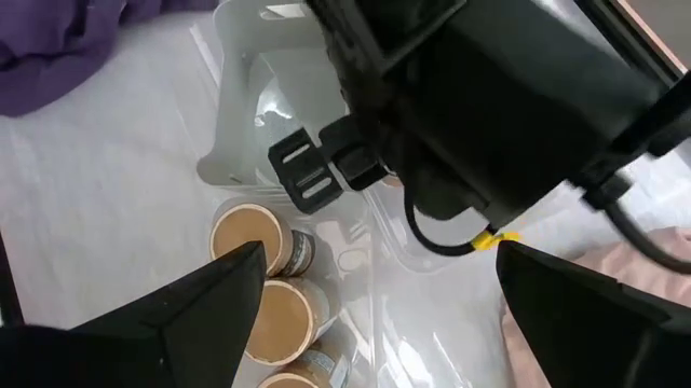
the spot at x=401, y=332 depth value - 13.5 inches.
larger camera distance the spot at x=24, y=120 or the spot at x=644, y=133 - The spot at x=24, y=120.
the spot at x=599, y=343 camera distance - 2.7 inches.
the spot at x=356, y=368 or the spot at x=626, y=114 farther away - The spot at x=356, y=368.
